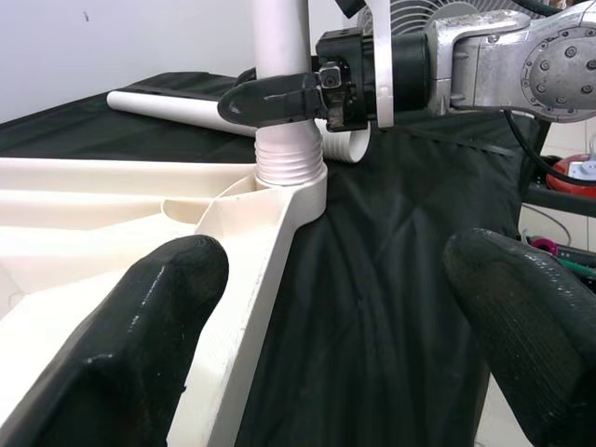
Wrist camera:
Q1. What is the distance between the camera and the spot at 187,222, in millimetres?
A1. roughly 256 millimetres

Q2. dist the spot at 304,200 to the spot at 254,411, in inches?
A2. roughly 5.6 inches

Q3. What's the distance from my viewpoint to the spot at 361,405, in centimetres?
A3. roughly 16.6 centimetres

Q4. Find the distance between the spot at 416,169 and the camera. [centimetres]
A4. roughly 34.2 centimetres

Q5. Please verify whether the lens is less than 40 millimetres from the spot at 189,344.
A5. no

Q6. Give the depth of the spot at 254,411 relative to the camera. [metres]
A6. roughly 0.167 metres

